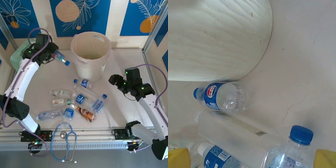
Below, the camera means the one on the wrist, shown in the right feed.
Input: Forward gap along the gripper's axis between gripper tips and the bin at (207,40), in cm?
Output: 15.5
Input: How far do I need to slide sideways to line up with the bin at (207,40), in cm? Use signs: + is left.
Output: 5.6
